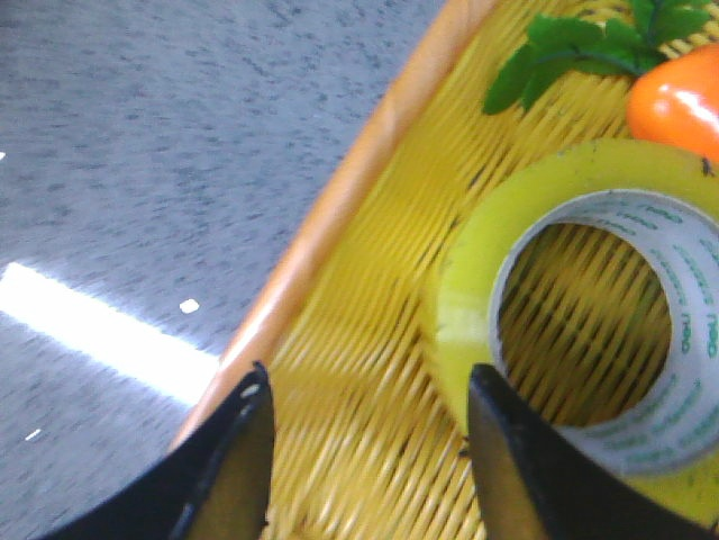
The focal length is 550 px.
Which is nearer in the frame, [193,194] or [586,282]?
[586,282]

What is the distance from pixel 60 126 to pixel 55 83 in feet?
0.062

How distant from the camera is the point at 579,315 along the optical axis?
206mm

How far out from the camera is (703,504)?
15.9 cm

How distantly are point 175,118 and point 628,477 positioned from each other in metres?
0.212

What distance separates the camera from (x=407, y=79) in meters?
0.169

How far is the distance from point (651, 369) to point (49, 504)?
0.778 ft

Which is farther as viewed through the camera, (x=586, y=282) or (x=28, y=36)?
(x=28, y=36)

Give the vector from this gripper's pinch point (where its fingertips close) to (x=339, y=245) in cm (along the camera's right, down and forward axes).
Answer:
(-0.9, -3.6, 6.0)

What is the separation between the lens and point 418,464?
0.200 metres

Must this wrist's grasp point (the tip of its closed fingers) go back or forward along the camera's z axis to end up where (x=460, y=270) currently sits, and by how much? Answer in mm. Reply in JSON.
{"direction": "forward", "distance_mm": 47}

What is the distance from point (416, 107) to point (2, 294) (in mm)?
184

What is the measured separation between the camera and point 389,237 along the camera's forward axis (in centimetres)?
19.4

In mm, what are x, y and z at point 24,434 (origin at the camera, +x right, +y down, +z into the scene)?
(-137, 71, 223)

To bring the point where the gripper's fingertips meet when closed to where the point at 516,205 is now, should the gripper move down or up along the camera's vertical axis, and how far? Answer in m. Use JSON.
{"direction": "up", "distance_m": 0.048}

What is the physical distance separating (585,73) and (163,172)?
0.171 metres

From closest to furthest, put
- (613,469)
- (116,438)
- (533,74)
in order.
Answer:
(613,469) → (533,74) → (116,438)

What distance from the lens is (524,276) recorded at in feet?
0.680

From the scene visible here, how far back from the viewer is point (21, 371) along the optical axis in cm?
22.5

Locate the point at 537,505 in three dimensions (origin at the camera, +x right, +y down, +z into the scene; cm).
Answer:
(2.1, 3.0, 6.8)

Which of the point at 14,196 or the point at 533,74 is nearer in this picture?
the point at 533,74

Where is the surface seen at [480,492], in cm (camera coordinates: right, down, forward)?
(2.1, 4.3, 10.2)

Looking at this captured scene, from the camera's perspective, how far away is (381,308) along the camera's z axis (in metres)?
0.200

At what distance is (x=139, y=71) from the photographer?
0.235 metres

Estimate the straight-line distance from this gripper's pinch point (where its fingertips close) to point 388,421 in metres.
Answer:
0.089

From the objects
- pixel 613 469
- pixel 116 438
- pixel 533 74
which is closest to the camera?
pixel 613 469

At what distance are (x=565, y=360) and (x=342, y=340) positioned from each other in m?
0.083
